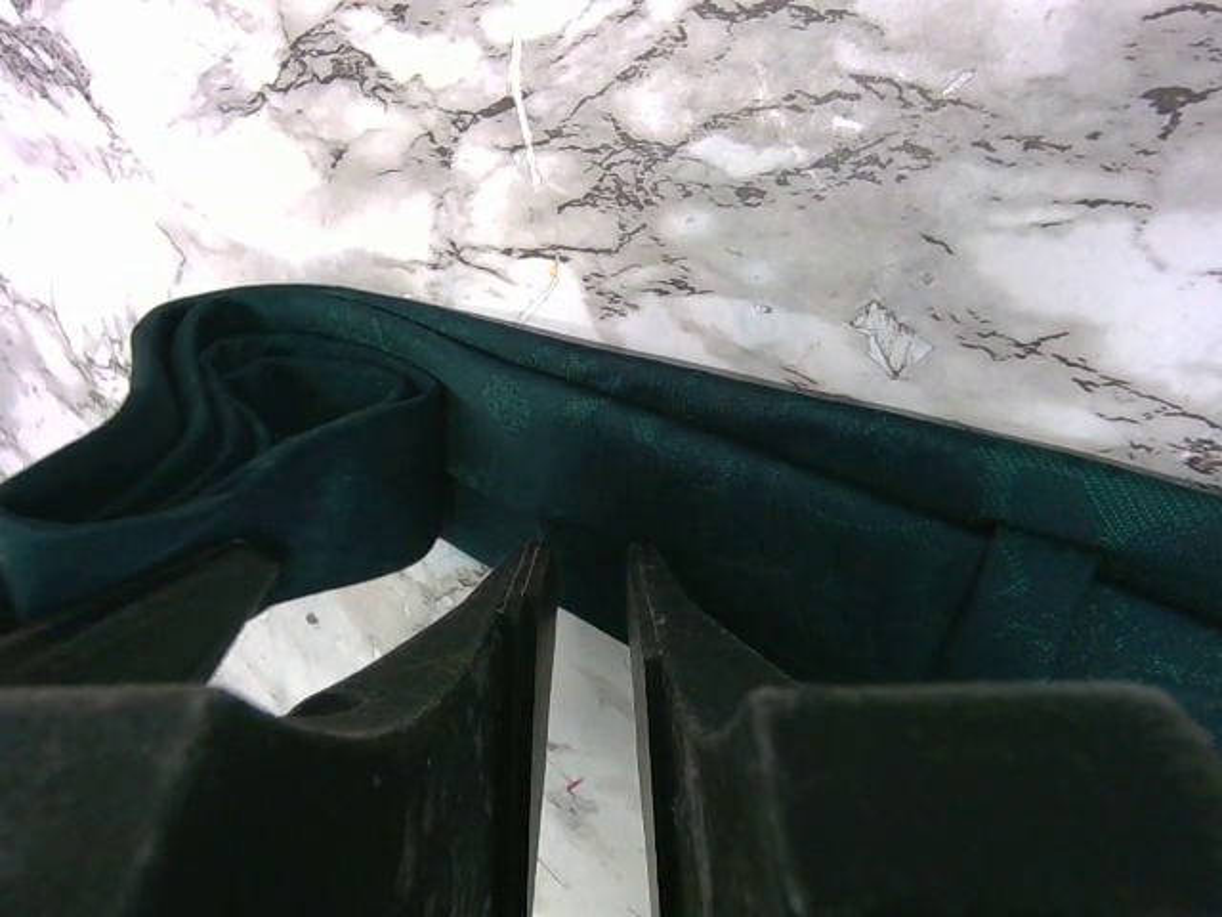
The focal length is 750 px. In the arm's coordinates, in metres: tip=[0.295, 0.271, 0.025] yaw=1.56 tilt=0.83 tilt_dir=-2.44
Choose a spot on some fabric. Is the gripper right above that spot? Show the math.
Fabric: at (329, 428)
Spot straight below the gripper: (597, 556)
Offset right in the image ~ -0.036 m
Offset up in the image ~ 0.029 m
Image right, in the arm's axes = (cos(yaw), sin(yaw)) = (cos(1.56), sin(1.56)) = (0.011, 1.000)
Image up, in the arm's axes = (-sin(yaw), cos(yaw)) = (-1.000, 0.011)
Move = offset right * image right + offset up * image up = -0.036 * (0.011, 1.000) + 0.029 * (-1.000, 0.011) = (-0.029, -0.036) m
New position = tip + move = (0.295, 0.271) + (-0.029, -0.036) = (0.266, 0.235) m
Length of the move = sqrt((-0.029)**2 + (-0.036)**2) = 0.046 m
Lined up (within 0.02 m)? 0.046 >= 0.02, so no
